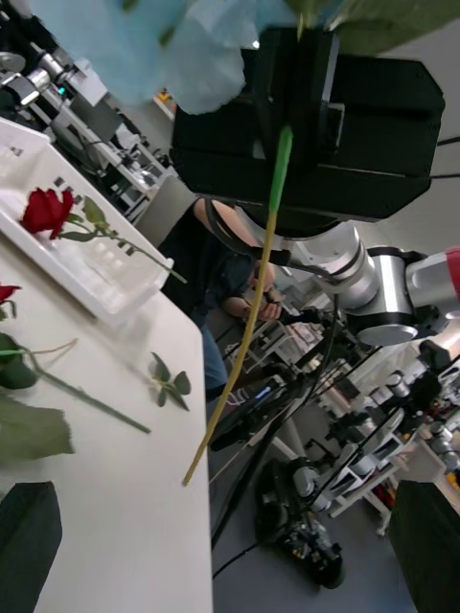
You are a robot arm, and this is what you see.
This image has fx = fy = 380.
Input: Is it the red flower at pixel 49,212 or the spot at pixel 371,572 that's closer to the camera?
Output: red flower at pixel 49,212
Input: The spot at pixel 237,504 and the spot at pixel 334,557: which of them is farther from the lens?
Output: spot at pixel 334,557
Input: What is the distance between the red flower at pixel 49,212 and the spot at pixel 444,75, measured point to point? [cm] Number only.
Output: 317
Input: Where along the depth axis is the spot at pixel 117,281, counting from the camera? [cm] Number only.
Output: 80
